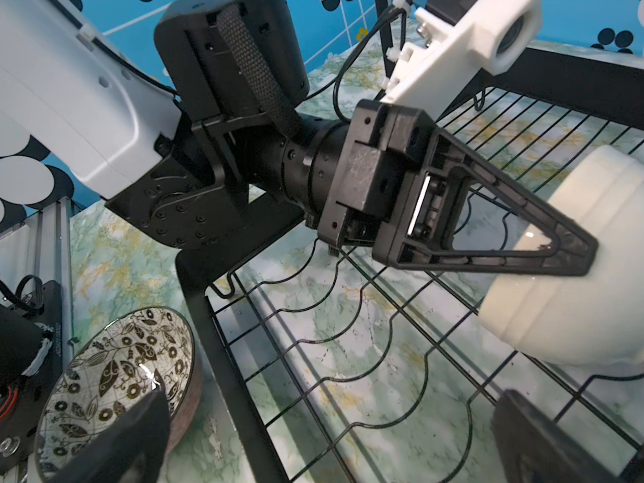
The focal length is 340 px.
Query: What's the distance from my viewpoint to the surface at [642, 212] (cm)?
Result: 14.0
Query: Which is at less depth: the surface at [497, 65] or the cream-white bowl located at [625, 298]?
Result: cream-white bowl located at [625, 298]
Query: Range to the surface at [605, 161] (cm)?
Result: 15.4
Query: What is the distance between the camera and the surface at [367, 466] (cm)?
Result: 22.4
Query: At what distance from the camera does the surface at [277, 354] appear (cm)?
Result: 27.7
Query: What's the camera depth reading for the surface at [143, 200] (cm)?
Result: 20.9
Query: How far would I have to move to get from the cream-white bowl located at [625, 298] to the surface at [149, 174] in a straight line (cm)?
Result: 24.2
Query: Determine whether the surface at [149, 174] is positioned at a distance of less than 31 cm from the camera. Write 1 for yes and 0 for no.
Result: 1
